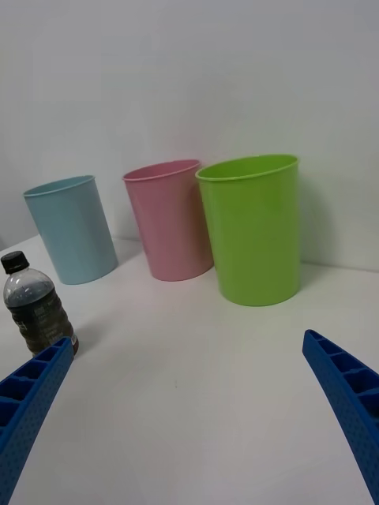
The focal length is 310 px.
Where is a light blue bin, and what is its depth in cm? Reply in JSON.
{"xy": [73, 223], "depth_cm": 66.6}
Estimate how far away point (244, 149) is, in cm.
59.9
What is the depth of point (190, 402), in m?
0.38
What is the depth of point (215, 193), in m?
0.46
